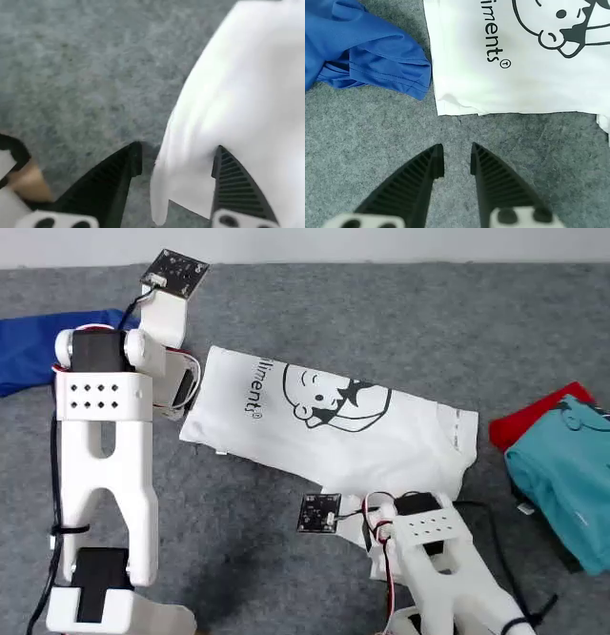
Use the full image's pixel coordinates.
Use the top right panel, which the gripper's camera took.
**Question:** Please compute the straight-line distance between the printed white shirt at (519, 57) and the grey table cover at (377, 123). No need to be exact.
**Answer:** Approximately 8 in.

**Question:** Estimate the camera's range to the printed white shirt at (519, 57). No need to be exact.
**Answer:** 10 in, roughly.

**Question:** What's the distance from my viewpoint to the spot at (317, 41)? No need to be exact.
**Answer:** About 9 in.

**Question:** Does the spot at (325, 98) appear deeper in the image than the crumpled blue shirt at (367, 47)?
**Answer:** yes

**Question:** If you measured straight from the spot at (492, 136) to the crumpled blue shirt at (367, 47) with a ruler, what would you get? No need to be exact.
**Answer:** Best guess: 7 in.

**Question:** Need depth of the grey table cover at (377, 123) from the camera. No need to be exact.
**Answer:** I'd estimate 11 in.

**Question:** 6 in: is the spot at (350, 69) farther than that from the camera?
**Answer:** yes

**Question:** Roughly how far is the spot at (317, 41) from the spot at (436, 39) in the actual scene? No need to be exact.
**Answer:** approx 5 in

